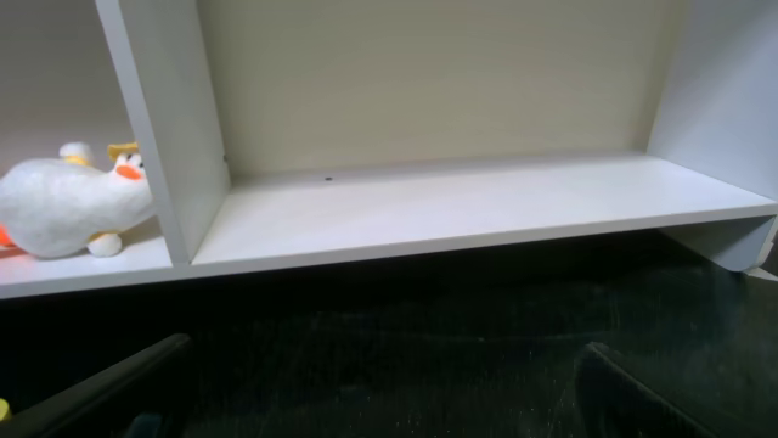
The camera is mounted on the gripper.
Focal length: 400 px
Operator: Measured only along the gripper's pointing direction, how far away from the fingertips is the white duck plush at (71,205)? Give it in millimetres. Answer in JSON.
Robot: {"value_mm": 179}
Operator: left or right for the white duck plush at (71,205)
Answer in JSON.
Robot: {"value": "left"}
